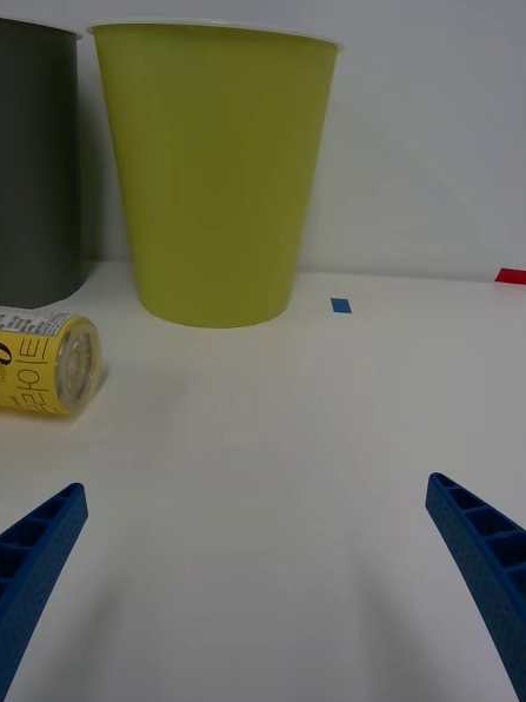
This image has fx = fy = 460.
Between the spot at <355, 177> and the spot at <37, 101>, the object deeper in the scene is the spot at <355, 177>.
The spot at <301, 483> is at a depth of 26.3 cm.
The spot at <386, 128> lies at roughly 50.3 cm from the camera.
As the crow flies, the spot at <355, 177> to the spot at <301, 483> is 39.2 cm.
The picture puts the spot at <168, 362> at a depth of 36.9 cm.
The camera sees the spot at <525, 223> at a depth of 56.5 cm.
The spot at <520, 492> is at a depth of 26.8 cm.
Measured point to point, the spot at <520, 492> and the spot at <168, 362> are 25.8 cm apart.
